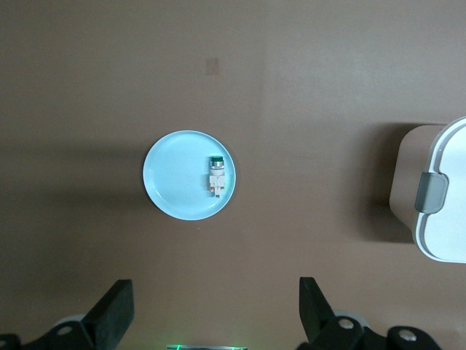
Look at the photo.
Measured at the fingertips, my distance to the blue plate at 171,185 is 440mm.
